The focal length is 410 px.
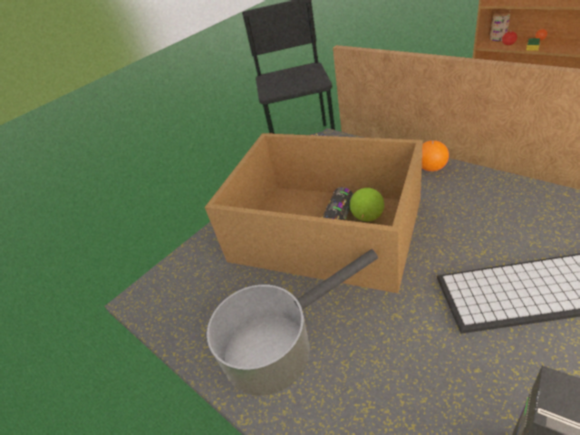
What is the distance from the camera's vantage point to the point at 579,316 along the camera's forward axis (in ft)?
2.33

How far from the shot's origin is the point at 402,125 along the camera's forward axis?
127.5cm

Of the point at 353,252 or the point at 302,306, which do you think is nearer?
the point at 302,306

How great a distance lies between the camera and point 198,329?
0.84 m

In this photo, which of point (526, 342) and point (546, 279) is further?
point (546, 279)

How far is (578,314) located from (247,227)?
0.62m

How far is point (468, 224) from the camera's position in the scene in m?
0.93

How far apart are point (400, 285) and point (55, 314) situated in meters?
1.84

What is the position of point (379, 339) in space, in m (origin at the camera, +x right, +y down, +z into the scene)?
(0.164, 0.223, 0.748)

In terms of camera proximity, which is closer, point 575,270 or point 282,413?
point 282,413

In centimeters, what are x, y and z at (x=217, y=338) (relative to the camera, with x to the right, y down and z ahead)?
(-13.2, 22.2, 75.0)

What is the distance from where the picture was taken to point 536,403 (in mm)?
443

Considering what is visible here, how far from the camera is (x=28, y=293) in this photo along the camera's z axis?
215.8cm

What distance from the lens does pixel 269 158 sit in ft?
3.57

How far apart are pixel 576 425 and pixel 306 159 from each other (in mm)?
767

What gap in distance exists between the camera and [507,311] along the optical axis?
727 mm

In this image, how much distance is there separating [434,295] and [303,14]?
7.120ft

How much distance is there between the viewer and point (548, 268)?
77.9 cm

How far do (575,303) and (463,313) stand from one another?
18.8 cm

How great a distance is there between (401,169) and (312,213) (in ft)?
0.80

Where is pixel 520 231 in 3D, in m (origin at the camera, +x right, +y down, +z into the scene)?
(0.498, 0.030, 0.882)
